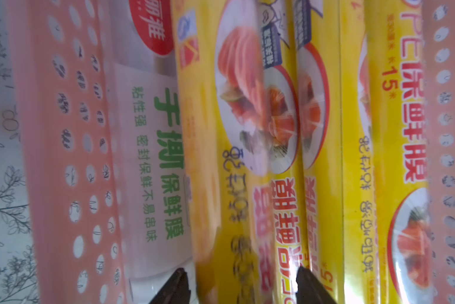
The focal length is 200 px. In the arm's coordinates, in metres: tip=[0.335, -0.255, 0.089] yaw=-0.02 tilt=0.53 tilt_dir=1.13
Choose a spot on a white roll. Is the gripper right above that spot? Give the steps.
White roll: at (152, 162)
Spot straight below the gripper: (246, 273)
Error right in the picture ≈ -0.046 m
Error up in the picture ≈ 0.050 m
Picture right, in the arm's axes = (cos(yaw), sin(yaw)) = (cos(-0.02), sin(-0.02)) = (1.000, -0.020)
Picture up, in the arm's axes = (-sin(yaw), cos(yaw)) = (0.020, 1.000)
Move = error right · picture right + error up · picture up = -0.046 · (1.000, -0.020) + 0.050 · (0.020, 1.000) = (-0.045, 0.051) m
Target = tip + move = (0.335, -0.255) + (-0.045, 0.051) = (0.290, -0.204) m
Distance to move = √((-0.045)² + 0.051²) = 0.068 m
Lined up (within 0.02 m)? 0.068 ≥ 0.02, so no
